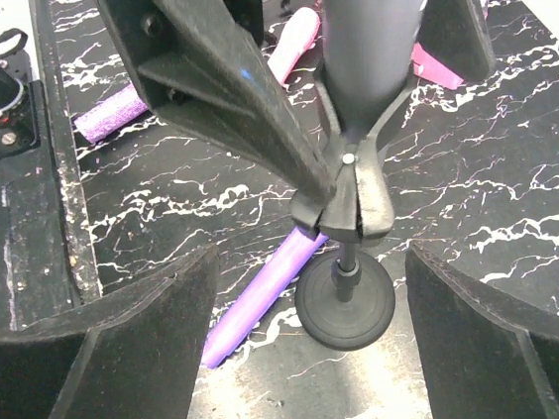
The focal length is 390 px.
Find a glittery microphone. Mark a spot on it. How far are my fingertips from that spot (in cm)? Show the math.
Where the fingertips would meet: pixel (310, 253), depth ≈ 14.9 cm
Glittery microphone: pixel (117, 111), depth ≈ 51.9 cm
Forward = object depth - fingertip depth = 51.9 - 14.9 = 37.0 cm
Right of the fingertips ≈ -26.4 cm
Down from the fingertips ≈ -14.2 cm
Straight-line distance = sqrt(forward^2 + right^2 + down^2) = sqrt(37.0^2 + (-26.4)^2 + (-14.2)^2) = 47.6 cm
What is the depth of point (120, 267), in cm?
46.1
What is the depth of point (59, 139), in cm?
54.8
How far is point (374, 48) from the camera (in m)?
0.130
